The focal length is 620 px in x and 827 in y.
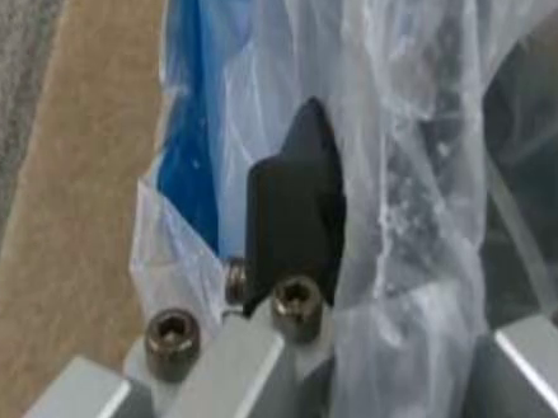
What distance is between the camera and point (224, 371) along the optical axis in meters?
0.084

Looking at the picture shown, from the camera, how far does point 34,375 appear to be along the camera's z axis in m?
0.388

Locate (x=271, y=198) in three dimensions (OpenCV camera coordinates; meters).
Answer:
(-0.001, -0.002, 0.121)

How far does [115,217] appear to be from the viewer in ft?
1.370

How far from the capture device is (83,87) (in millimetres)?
445

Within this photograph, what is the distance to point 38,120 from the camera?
437 mm

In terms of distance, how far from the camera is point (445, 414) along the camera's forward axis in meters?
0.095

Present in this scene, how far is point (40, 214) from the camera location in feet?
1.371

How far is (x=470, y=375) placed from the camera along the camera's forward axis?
0.096m

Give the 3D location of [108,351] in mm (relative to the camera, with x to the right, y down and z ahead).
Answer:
(-107, 67, 394)

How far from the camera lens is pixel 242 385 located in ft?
0.268

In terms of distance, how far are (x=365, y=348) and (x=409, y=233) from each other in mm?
16

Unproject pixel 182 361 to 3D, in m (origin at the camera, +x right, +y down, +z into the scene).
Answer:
(-0.015, 0.017, 0.096)

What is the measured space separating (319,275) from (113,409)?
0.141 ft

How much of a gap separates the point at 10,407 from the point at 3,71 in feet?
0.614
